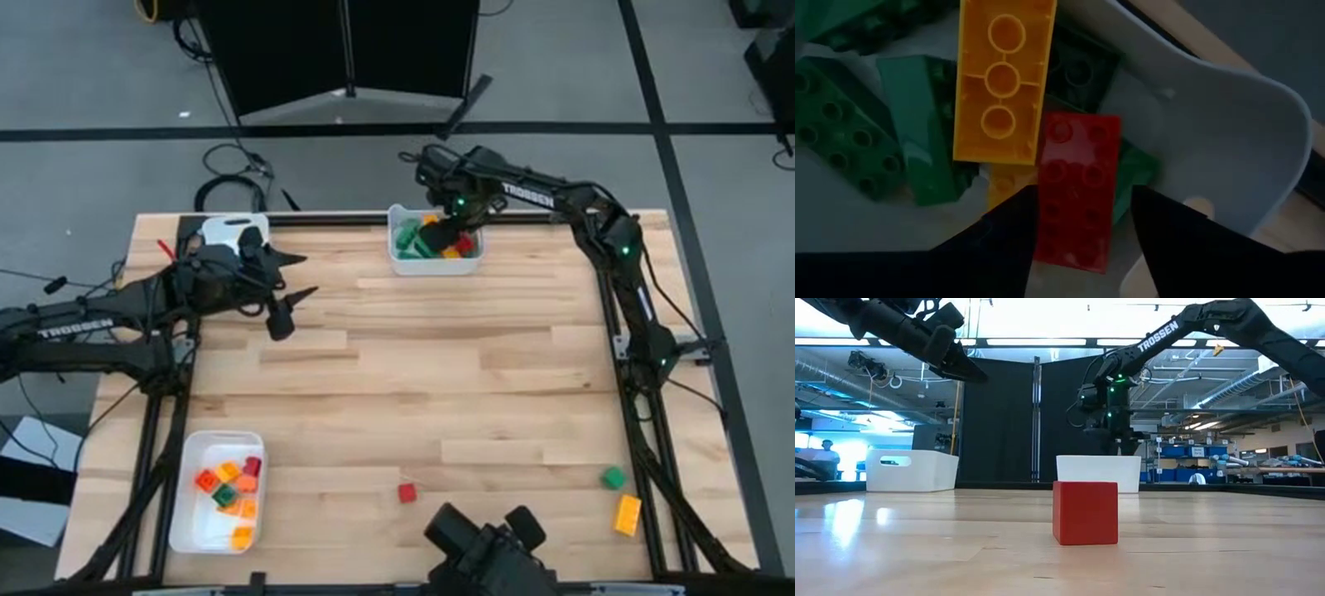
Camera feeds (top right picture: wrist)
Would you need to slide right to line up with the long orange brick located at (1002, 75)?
nope
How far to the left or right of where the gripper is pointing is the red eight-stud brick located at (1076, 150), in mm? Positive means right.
-5
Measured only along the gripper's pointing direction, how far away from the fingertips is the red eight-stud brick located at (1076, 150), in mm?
6
